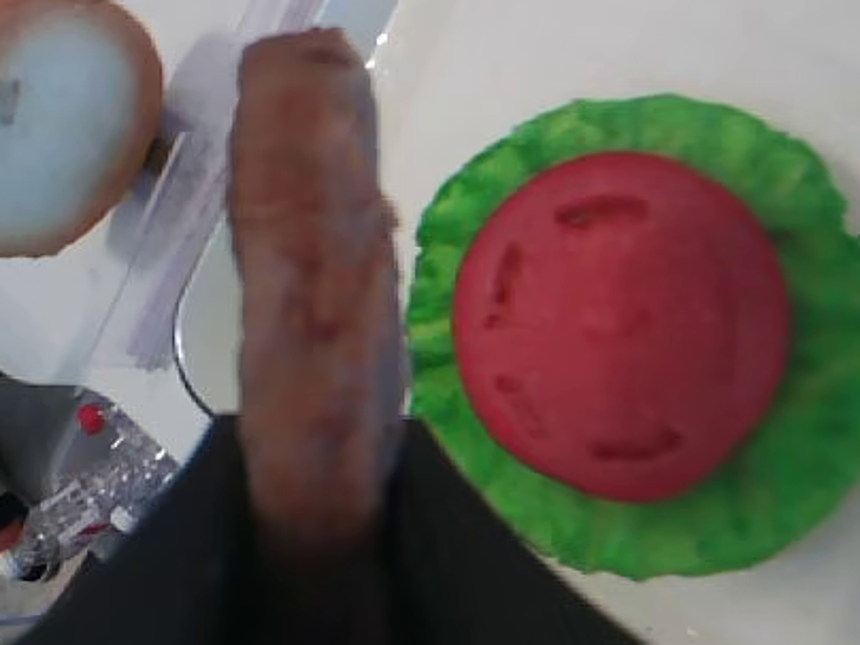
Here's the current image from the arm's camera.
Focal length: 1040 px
How wide must the gripper open to fit around the tomato slice at (622, 303) (cm)? Reply in plain English.
Somewhere near 8.1 centimeters.

